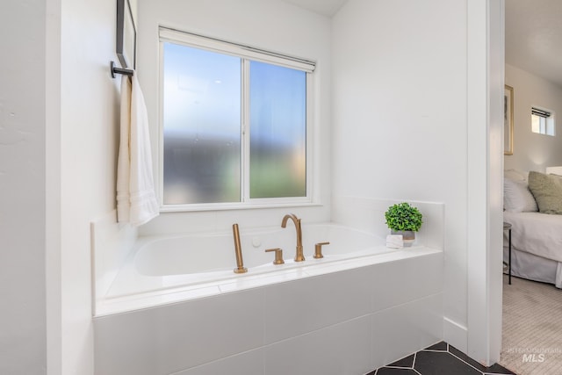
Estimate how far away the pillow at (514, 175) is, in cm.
318.6
